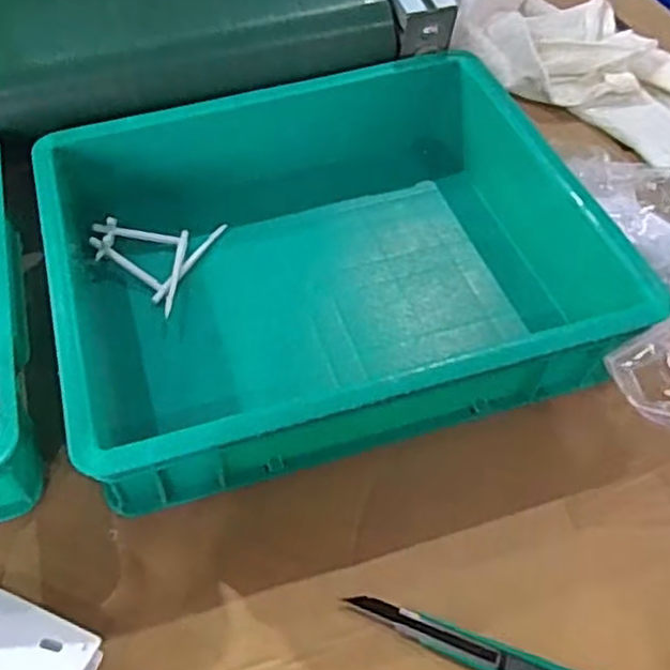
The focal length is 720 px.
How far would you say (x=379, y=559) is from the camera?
42.4 cm

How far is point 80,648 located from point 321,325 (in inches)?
9.86

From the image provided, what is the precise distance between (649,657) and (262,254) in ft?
1.083

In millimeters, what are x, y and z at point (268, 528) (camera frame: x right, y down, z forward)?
(-40, 108, 423)

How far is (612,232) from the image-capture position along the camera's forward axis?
466 mm

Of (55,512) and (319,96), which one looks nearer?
(55,512)

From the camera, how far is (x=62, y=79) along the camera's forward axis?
1.548 feet

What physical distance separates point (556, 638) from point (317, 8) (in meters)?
0.437

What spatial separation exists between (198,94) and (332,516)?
12.22 inches

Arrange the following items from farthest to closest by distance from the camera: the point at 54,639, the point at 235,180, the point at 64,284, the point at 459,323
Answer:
the point at 235,180
the point at 459,323
the point at 64,284
the point at 54,639

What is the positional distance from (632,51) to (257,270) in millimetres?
380

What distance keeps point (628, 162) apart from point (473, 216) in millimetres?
139

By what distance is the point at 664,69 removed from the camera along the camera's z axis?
2.082 ft

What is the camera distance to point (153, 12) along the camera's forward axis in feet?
1.678

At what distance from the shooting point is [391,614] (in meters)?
0.404

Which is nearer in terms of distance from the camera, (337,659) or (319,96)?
(337,659)

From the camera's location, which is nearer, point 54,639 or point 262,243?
point 54,639

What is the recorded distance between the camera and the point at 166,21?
50.7 cm

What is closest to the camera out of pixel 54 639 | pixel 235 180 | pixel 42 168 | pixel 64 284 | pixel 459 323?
pixel 54 639

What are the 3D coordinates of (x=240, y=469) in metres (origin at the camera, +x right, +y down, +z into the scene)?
(-0.057, 0.076, 0.425)

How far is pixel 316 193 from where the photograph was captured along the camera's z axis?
1.981 ft

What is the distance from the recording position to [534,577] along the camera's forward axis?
16.54 inches

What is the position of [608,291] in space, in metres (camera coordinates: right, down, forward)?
(0.164, -0.029, 0.465)
